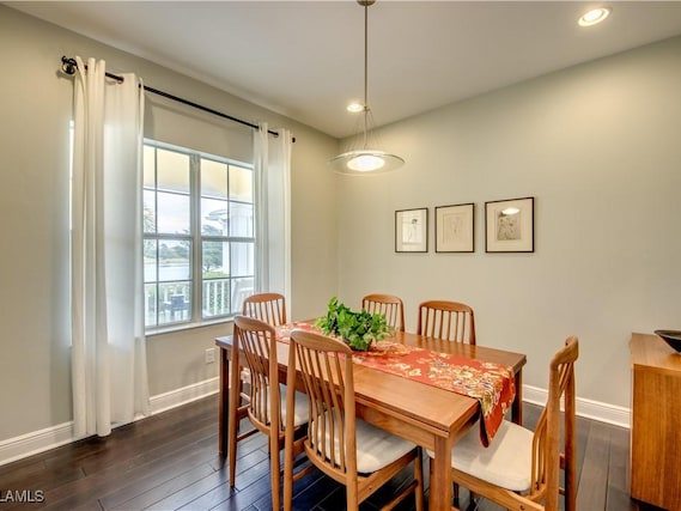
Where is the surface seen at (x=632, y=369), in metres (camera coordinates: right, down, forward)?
(1.56, 0.61, 1.73)

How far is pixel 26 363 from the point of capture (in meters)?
2.15

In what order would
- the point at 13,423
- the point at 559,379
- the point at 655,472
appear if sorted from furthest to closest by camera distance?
the point at 13,423, the point at 655,472, the point at 559,379

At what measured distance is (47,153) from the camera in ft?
7.28

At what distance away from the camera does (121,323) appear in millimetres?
2439

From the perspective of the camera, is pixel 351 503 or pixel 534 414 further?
pixel 534 414

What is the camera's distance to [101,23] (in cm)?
225

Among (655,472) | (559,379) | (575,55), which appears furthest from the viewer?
(575,55)

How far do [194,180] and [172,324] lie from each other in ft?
4.34

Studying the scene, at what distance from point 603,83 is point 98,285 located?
407 centimetres

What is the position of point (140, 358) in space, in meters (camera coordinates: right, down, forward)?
(-1.53, 0.79, 2.54)

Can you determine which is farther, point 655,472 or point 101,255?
point 101,255

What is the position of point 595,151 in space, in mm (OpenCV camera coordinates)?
(2034, -831, 2585)

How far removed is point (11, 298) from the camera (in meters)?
2.09

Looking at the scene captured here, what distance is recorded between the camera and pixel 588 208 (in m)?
2.62

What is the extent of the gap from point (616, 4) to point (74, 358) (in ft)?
13.7

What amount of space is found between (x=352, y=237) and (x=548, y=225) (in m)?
2.19

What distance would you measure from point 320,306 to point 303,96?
2425 mm

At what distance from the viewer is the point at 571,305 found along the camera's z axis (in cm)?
269

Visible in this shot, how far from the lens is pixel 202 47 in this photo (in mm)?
2524

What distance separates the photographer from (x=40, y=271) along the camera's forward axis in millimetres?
2190

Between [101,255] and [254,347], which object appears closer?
[254,347]

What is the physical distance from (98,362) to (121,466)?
70 centimetres
